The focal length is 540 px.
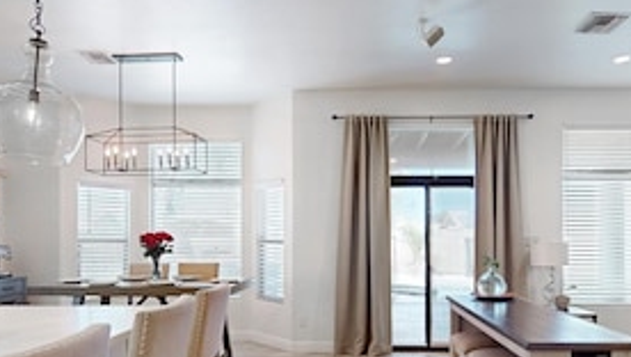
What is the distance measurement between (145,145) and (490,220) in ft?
11.7

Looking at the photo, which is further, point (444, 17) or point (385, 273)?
point (385, 273)

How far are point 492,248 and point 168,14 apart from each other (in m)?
3.63

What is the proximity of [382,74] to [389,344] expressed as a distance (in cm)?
270

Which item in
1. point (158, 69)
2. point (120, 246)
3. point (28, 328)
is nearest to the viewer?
point (28, 328)

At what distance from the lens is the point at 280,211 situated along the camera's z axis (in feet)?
20.1

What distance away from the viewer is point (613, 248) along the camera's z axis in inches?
216

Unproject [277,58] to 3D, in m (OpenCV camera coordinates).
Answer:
(-0.30, -1.01, 4.88)

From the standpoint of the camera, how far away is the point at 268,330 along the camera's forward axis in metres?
6.04

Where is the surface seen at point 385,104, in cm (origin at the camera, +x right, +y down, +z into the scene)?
(76, -75, 578)

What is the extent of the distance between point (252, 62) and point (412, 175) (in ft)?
6.77

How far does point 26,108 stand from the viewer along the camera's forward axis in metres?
2.75

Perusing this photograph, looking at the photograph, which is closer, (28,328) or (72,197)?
(28,328)

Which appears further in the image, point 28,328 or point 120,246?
point 120,246

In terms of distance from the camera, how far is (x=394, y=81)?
5.50m

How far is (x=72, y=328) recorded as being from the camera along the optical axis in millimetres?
2249

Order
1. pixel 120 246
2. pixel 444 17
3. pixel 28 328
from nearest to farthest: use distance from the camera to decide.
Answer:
pixel 28 328 → pixel 444 17 → pixel 120 246

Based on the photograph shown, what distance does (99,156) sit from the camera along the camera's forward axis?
6431 millimetres

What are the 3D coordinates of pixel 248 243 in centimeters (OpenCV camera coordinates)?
(-77, 80, 642)

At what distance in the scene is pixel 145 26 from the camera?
4212 millimetres

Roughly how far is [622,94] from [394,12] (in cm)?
320

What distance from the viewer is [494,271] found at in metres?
3.62

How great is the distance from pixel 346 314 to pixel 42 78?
363 cm
